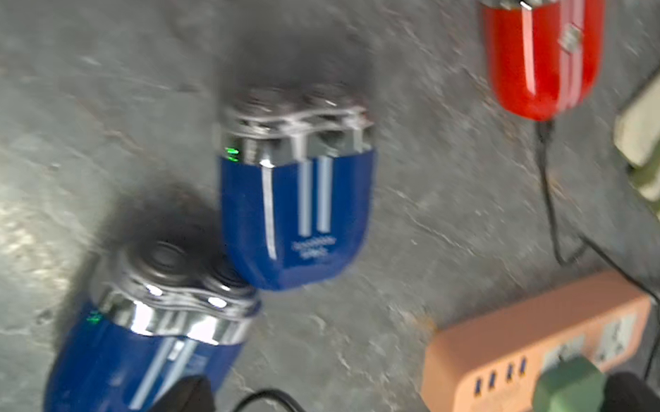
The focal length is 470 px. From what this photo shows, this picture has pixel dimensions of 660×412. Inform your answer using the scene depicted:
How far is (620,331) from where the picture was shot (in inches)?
11.77

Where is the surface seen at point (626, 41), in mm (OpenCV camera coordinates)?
(163, -84, 232)

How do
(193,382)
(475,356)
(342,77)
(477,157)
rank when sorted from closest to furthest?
1. (193,382)
2. (342,77)
3. (477,157)
4. (475,356)

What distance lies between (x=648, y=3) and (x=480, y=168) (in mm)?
128

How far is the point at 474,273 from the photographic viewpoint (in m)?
0.266

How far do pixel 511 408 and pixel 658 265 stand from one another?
0.572ft

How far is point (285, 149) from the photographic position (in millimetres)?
155

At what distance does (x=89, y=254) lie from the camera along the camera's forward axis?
182 millimetres

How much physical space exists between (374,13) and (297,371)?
0.529 ft

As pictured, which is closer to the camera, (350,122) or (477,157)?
(350,122)

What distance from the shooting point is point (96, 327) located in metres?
0.166

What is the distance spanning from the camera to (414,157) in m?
0.215

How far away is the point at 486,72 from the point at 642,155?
0.428 ft

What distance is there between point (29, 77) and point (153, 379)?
0.317 ft

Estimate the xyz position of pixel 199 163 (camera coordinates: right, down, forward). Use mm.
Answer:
(-46, -16, 181)

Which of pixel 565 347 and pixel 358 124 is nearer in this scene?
pixel 358 124

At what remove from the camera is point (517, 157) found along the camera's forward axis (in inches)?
9.42

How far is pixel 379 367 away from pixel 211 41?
0.596ft

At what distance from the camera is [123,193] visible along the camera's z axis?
0.579ft

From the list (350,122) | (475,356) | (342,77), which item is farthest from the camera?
(475,356)

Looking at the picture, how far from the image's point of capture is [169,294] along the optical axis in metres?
0.166

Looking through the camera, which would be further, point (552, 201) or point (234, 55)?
point (552, 201)

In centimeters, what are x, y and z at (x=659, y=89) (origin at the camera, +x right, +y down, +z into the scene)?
(19.5, -6.3, 25.0)
